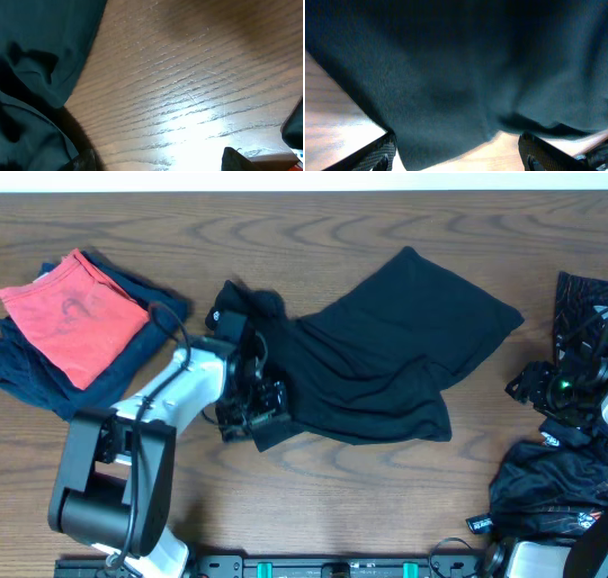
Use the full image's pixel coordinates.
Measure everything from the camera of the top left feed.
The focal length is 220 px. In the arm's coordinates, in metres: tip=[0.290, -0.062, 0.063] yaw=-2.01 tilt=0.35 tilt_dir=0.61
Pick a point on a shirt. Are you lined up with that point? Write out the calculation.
Shirt: pixel (5, 66)
Where the gripper would land: (188, 107)
Offset right in the picture ≈ -0.187 m
Offset up in the picture ≈ 0.019 m
Picture right, in the arm's axes = (cos(yaw), sin(yaw)) = (cos(-2.01), sin(-2.01)) = (-0.425, -0.905)
Picture up, in the arm's axes = (-sin(yaw), cos(yaw)) = (0.905, -0.425)
Move = offset right · picture right + offset up · picture up = -0.187 · (-0.425, -0.905) + 0.019 · (0.905, -0.425) = (0.097, 0.161) m
Goal = tip + move = (0.290, -0.062) + (0.097, 0.161) = (0.387, 0.099) m
Length of the move = √(0.097² + 0.161²) = 0.188 m
Lined up (within 0.02 m)? 0.188 ≥ 0.02, so no
